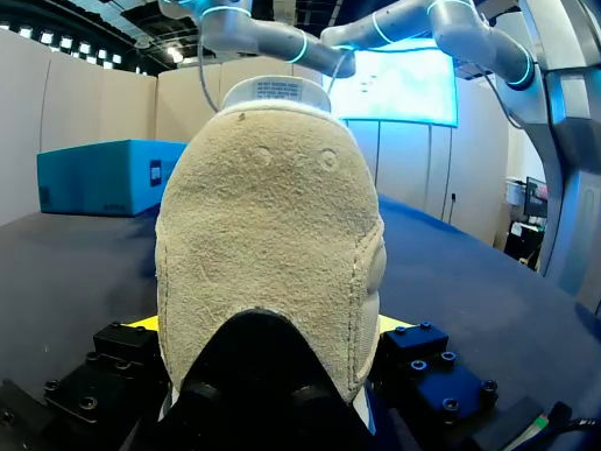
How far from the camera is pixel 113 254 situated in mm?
222

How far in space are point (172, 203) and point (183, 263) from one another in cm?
1.7

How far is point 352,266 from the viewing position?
0.209 ft

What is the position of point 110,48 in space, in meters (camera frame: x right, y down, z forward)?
(-4.411, -4.289, 3.364)

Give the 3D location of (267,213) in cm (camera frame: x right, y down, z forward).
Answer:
(-0.8, -0.3, 6.0)

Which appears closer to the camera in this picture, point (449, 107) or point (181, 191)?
point (181, 191)

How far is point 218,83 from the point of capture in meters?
2.17

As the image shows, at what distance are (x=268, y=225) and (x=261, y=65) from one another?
2573mm

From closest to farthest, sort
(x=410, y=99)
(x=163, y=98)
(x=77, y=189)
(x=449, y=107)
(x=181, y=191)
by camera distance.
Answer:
(x=181, y=191) < (x=77, y=189) < (x=449, y=107) < (x=410, y=99) < (x=163, y=98)

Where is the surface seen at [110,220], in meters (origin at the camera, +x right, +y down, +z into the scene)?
(-0.326, -0.006, 0.332)

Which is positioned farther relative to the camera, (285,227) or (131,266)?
(131,266)

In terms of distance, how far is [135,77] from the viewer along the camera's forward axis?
6.234 feet

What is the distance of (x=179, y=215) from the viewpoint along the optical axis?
60 mm

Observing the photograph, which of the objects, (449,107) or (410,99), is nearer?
(449,107)

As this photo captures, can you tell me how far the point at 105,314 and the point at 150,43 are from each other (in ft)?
22.90

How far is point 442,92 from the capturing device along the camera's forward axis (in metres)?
1.27

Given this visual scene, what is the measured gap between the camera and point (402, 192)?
7.319 feet

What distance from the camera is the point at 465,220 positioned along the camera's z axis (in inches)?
88.57

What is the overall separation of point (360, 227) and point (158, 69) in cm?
773.8

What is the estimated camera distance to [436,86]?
1.28 metres

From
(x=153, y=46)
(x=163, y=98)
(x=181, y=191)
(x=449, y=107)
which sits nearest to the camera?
(x=181, y=191)

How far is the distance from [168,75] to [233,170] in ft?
10.03

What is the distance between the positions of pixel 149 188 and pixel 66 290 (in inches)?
13.01
